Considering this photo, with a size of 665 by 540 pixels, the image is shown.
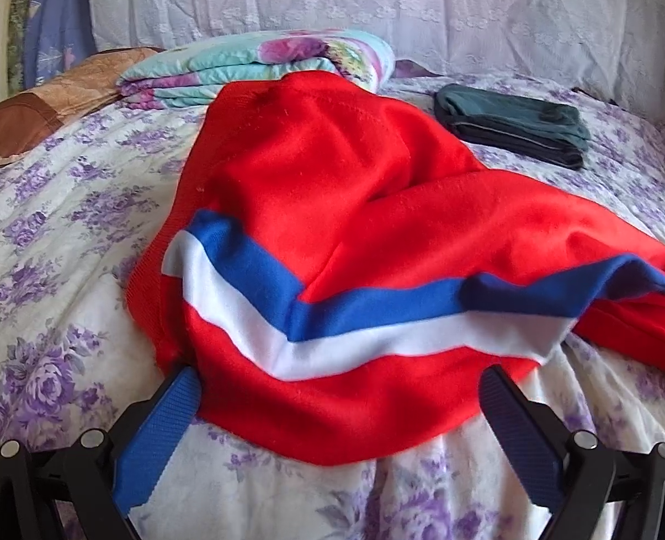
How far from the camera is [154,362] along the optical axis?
0.372 feet

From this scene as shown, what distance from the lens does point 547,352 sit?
0.137 m

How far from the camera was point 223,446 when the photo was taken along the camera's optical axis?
0.297ft

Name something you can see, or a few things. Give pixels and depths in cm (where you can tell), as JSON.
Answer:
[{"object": "folded floral blanket", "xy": [253, 64], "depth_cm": 42.5}, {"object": "brown pillow", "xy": [28, 117]}, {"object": "floral purple bedspread", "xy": [39, 255]}]

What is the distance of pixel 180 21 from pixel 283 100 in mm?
901

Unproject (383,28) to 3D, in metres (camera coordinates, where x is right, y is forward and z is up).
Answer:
(0.120, 0.667, 0.585)

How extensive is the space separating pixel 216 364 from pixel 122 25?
1085 millimetres

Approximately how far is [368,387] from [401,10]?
848mm

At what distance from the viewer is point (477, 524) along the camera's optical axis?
8.2 centimetres

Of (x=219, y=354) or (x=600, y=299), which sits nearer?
(x=219, y=354)

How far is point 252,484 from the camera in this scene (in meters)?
0.083

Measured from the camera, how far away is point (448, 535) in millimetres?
79

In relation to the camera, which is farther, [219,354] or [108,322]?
[108,322]

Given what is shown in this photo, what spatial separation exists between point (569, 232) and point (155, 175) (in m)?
0.340

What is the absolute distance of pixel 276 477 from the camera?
8.6cm

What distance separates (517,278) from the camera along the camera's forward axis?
181 mm

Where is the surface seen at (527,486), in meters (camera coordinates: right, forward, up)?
(0.050, 0.064, -0.056)

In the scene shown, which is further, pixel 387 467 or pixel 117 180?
pixel 117 180
